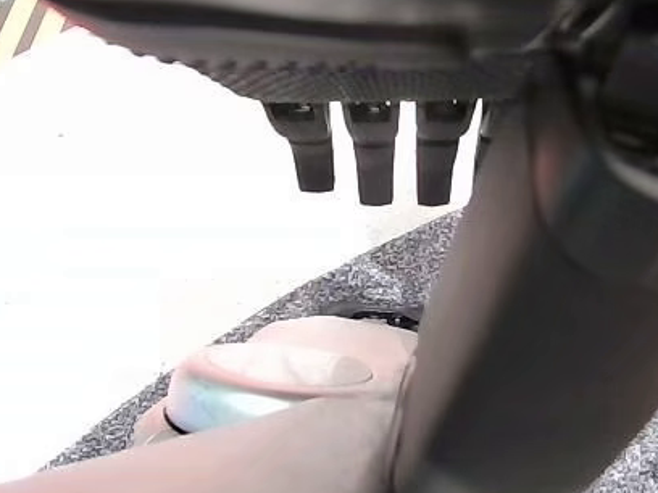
Input: Give me the range from the camera to pixel column 247, row 87.
Output: 8.7 cm
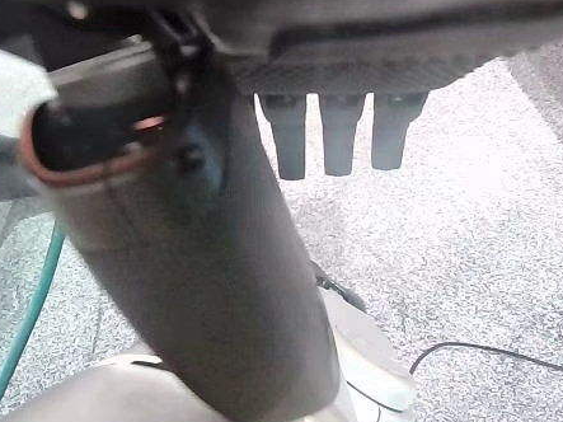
Input: Give me the range from the camera to pixel column 464, row 120.
Output: 58.5 cm
